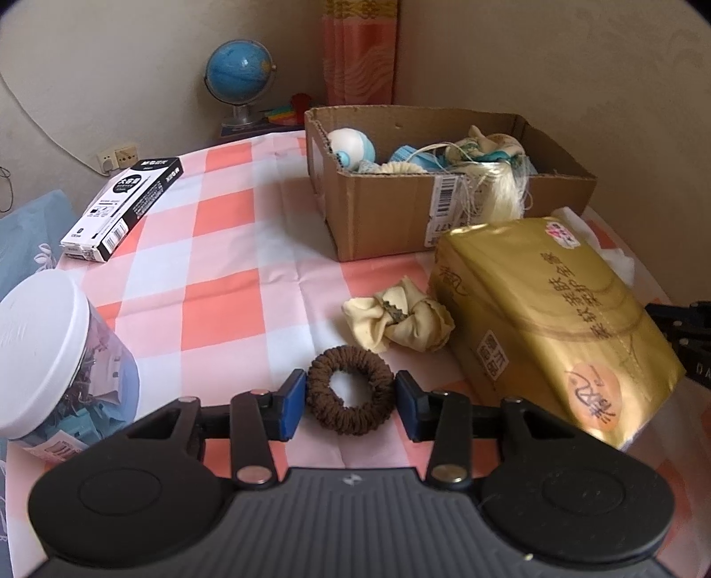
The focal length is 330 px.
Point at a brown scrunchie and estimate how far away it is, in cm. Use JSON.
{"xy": [346, 358], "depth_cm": 15.4}
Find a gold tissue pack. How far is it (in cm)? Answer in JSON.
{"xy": [551, 330], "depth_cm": 11.8}
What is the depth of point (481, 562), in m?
0.036
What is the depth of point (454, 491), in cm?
5.7
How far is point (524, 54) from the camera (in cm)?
31.6
